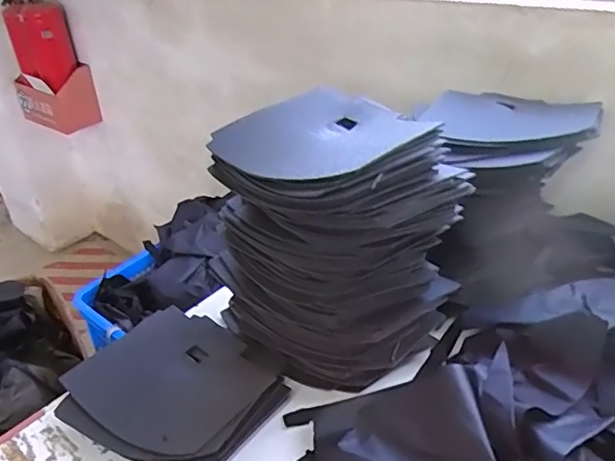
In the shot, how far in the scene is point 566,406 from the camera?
59.6cm

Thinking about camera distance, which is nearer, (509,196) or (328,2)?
(509,196)

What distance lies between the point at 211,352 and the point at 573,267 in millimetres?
540

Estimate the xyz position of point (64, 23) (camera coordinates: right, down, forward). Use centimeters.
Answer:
(-76.8, -65.7, 168.4)

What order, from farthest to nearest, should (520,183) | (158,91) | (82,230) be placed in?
(82,230) → (158,91) → (520,183)

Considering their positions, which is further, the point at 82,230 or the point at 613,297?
the point at 82,230

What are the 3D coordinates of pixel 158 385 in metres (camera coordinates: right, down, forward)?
(-0.180, 0.187, 0.646)

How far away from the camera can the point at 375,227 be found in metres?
0.56

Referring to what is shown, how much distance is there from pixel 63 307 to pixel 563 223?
1.11 metres

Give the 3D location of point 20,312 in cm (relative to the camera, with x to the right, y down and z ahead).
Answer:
(-66.4, 19.0, 121.4)

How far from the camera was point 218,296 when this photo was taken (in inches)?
33.03

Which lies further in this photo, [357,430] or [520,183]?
[520,183]

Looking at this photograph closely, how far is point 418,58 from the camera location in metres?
1.03

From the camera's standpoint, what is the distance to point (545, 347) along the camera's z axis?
64.6 cm

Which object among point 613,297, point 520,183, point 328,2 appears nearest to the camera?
point 613,297

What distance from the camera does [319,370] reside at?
67.5 cm

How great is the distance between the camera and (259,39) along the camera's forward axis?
1.31 m

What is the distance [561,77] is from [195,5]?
0.88m

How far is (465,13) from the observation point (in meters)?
0.95

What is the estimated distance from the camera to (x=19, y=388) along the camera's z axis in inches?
43.18

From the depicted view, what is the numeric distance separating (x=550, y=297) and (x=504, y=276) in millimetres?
113

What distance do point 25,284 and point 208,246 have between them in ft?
1.59

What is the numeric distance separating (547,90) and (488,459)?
58.3cm
